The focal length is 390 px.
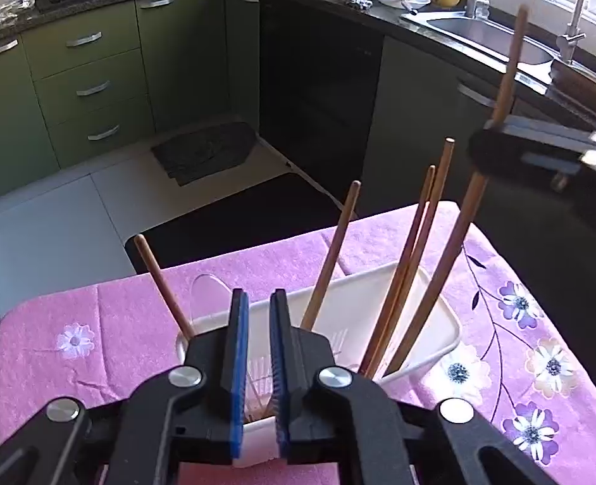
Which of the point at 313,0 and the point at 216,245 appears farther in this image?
the point at 216,245

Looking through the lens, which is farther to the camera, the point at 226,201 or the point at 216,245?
the point at 226,201

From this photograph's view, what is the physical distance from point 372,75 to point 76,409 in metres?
1.113

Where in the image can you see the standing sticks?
(413, 260)

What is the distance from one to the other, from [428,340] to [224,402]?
0.481ft

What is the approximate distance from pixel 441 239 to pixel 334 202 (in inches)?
43.24

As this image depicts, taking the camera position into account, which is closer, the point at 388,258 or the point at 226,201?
the point at 388,258

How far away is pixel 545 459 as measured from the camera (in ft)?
0.903

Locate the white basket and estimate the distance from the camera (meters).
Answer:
(360,306), 0.229 meters

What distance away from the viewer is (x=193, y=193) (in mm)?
1561

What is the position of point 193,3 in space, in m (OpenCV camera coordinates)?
(-0.411, -0.979, 1.342)

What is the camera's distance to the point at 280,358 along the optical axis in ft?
0.302

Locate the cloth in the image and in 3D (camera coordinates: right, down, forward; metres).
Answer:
[109, 336], at (-0.181, 0.096, 0.342)

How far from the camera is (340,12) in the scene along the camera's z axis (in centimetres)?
97.6

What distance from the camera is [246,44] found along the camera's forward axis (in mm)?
1448

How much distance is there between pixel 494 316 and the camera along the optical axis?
1.279 ft

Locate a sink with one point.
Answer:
(482, 35)

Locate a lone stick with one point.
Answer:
[165, 290]

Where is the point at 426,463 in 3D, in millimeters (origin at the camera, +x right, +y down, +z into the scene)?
(28, 47, 70)

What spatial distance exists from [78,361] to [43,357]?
4.1 cm

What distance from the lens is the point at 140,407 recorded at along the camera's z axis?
0.227 feet

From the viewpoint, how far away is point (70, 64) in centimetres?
119.2
